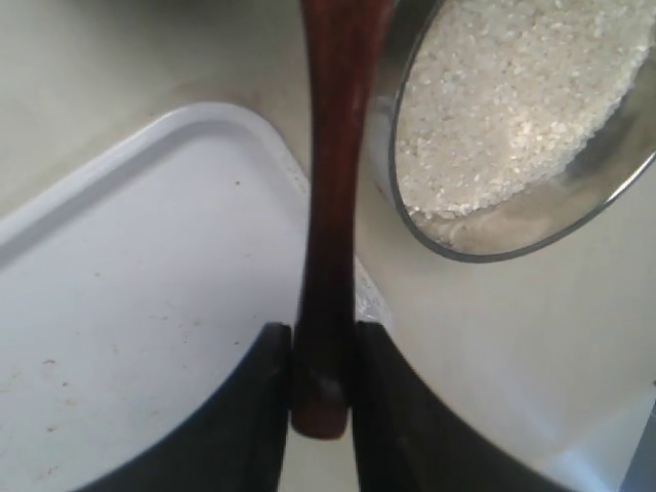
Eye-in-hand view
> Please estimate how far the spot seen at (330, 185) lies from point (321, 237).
1.1cm
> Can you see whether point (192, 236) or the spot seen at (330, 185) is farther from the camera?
Point (192, 236)
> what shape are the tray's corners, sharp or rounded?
The visible tray corner is rounded.
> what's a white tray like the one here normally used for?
It's normally used for holding or carrying items such as food or dishes.
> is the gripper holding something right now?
Yes, it has a long reddish-brown stick or handle between its jaws.
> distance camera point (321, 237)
9.8cm
